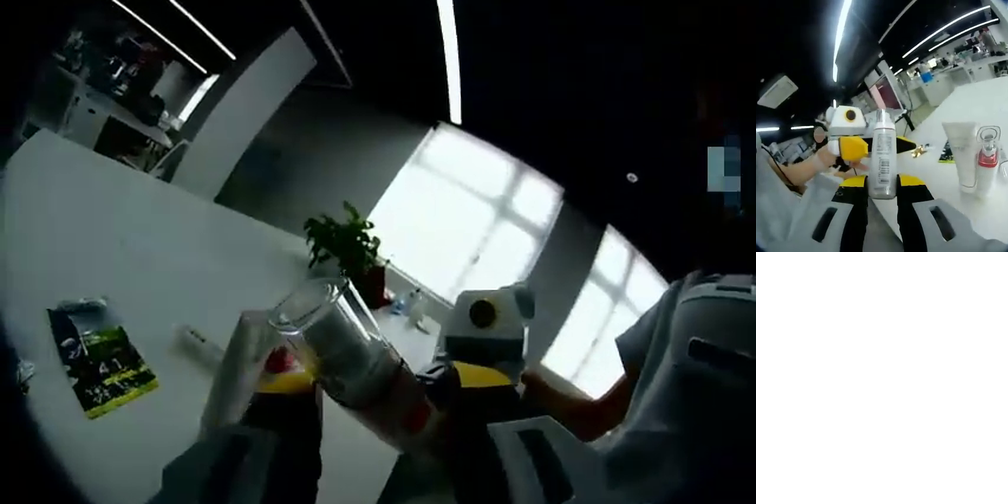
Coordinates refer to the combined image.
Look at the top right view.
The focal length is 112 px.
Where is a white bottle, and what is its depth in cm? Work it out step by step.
Pixel: (883, 157)
Opposite edges: (871, 153), (896, 154)
Size in pixels = √((896 − 871)² + (154 − 153)²) = 25 px
True size ≈ 2.7 cm
Distance = focal length × true size ÷ size in pixels = 112 × 2.7 ÷ 25 = 12.1 cm
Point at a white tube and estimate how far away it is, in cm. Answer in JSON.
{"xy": [961, 155], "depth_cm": 14.7}
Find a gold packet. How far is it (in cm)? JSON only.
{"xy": [919, 151], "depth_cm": 44.4}
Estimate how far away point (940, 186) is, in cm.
24.1
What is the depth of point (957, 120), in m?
0.455
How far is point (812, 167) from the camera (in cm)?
26.6
